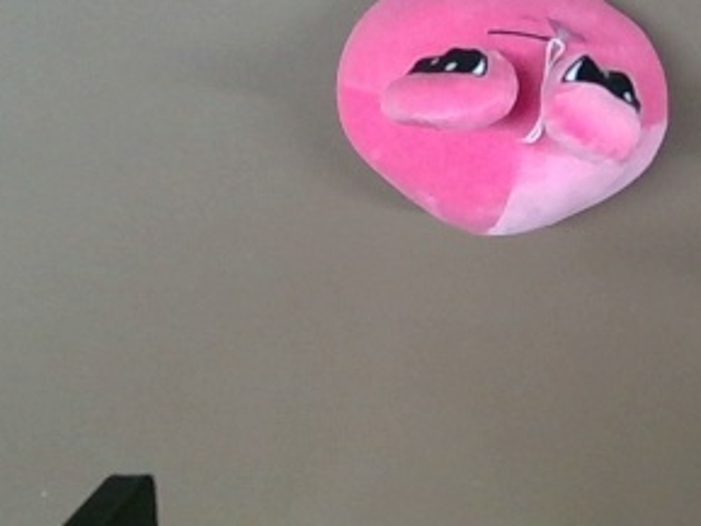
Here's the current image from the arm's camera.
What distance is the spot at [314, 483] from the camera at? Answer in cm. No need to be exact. Roughly 71 centimetres
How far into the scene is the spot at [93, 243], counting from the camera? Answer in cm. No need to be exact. Roughly 68 centimetres
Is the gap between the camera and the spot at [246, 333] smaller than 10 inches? No
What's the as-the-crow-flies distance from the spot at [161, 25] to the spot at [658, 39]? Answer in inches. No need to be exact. Roughly 12 inches
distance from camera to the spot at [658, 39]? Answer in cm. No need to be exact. Roughly 55 centimetres
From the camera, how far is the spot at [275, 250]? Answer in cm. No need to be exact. Roughly 65 centimetres
